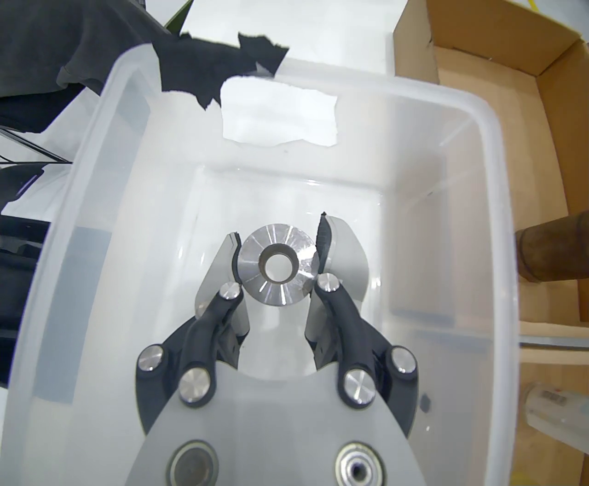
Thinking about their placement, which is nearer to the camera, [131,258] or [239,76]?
[239,76]

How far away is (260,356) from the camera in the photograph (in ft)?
0.553

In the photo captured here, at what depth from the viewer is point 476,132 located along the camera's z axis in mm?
109

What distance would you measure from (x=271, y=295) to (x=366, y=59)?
282 millimetres

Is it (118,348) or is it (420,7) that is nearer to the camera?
(118,348)

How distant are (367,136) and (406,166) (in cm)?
4.5

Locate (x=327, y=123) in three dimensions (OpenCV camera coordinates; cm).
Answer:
(2.5, -6.9, 13.4)

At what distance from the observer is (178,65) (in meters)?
0.110

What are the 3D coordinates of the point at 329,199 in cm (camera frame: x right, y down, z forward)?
(3.7, -3.2, 19.7)

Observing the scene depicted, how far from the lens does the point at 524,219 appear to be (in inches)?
7.89

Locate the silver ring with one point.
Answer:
[276,269]

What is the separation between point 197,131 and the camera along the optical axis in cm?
15.8

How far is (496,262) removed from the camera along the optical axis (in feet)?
0.308

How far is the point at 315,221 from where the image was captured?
192mm

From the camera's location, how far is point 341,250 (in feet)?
0.339

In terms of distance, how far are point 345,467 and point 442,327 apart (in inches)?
4.26

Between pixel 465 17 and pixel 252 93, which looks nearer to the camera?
pixel 252 93

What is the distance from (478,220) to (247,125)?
0.475 feet
